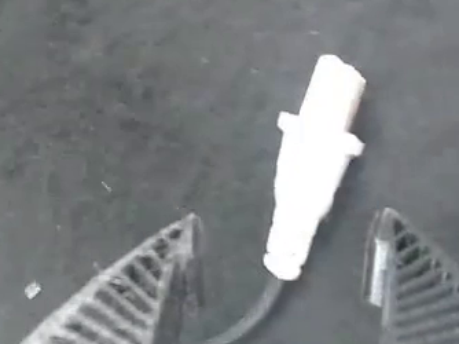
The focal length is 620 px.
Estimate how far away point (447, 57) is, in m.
0.16
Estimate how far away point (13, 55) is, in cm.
17.9
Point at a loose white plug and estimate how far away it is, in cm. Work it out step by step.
Position in the image: (315, 164)
Edges: (308, 253), (328, 55)
Apparent size = sqrt((328 - 308)^2 + (253 - 55)^2) = 199 px
True size ≈ 5.1 cm
Depth = focal length * true size / apparent size = 620 * 5.1 / 199 = 15.9 cm
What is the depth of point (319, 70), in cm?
16.2
